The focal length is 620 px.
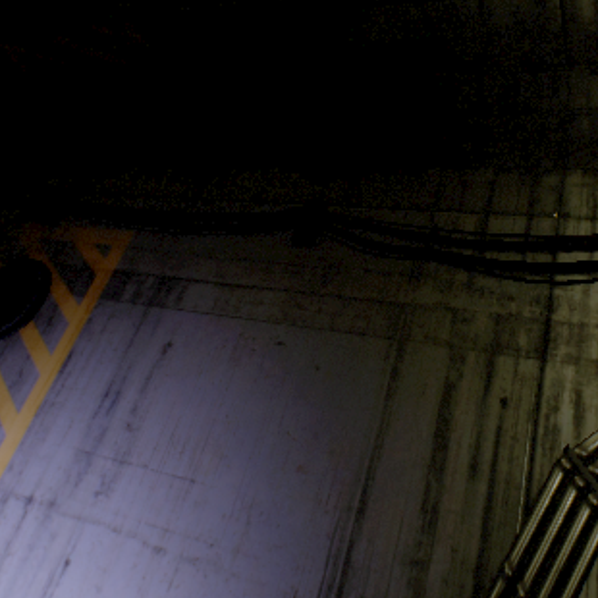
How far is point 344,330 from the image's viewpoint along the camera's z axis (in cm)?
476

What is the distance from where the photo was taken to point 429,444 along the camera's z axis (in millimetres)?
4138

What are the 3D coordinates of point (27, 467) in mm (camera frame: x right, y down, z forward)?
(-2020, 1209, 5402)

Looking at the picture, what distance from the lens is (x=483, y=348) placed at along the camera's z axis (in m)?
4.24

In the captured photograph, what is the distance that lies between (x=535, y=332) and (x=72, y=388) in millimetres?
3741

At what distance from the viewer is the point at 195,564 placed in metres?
4.47

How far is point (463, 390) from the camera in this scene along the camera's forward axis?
13.7ft

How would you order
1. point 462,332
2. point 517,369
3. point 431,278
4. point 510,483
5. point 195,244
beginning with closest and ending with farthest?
point 510,483
point 517,369
point 462,332
point 431,278
point 195,244

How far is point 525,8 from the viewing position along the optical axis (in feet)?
13.3

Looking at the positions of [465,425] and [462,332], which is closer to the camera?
[465,425]

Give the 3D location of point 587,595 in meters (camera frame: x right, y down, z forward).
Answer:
(1.54, 1.52, 3.46)

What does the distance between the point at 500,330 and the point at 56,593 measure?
11.2 feet

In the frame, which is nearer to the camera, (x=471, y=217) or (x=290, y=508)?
(x=290, y=508)

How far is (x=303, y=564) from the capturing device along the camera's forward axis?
417 cm

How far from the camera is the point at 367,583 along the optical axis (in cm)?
397

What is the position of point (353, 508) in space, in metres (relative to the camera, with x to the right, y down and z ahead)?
(0.37, 1.26, 4.18)

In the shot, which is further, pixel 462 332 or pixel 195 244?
pixel 195 244

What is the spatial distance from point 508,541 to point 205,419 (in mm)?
2269

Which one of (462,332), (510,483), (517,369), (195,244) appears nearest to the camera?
(510,483)

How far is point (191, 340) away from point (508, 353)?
8.30ft

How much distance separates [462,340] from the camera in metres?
4.33

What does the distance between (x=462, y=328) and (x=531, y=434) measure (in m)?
0.83

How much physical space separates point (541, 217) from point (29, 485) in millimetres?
4346
